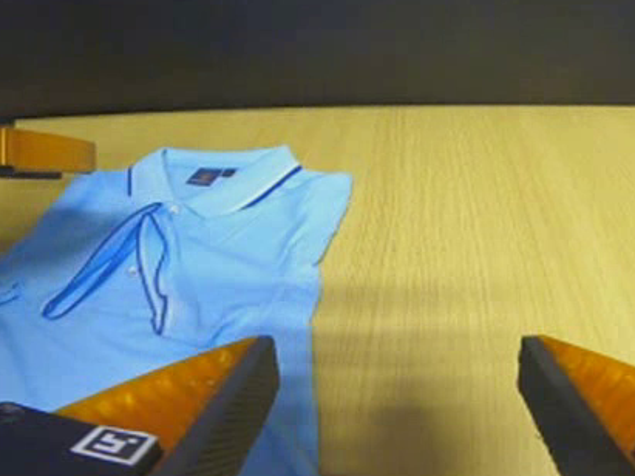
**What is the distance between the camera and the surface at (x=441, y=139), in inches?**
Around 18.8in

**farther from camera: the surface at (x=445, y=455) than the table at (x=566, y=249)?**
No

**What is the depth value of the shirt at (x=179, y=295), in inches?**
Around 13.1in

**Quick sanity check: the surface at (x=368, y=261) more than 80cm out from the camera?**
No

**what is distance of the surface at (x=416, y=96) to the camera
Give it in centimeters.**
Around 53.6cm

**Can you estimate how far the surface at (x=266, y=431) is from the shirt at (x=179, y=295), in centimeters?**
Around 13.8cm

